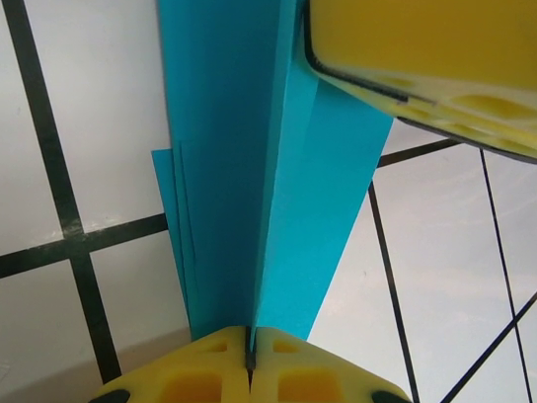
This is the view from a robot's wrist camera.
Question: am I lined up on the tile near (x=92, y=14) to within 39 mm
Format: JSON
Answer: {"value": false}

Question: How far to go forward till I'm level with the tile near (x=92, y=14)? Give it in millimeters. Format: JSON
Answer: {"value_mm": 25}

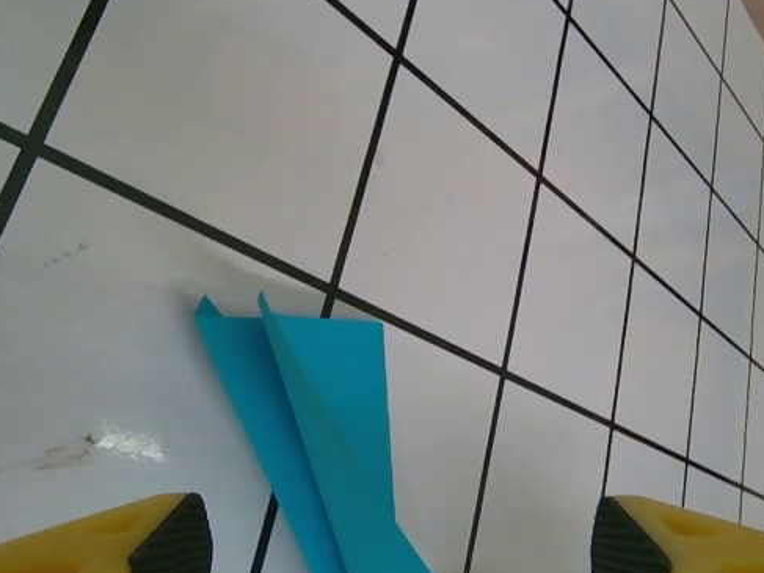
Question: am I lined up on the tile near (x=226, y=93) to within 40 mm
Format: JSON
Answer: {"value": false}

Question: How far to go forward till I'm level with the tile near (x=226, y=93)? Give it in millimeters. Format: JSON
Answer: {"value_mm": 133}

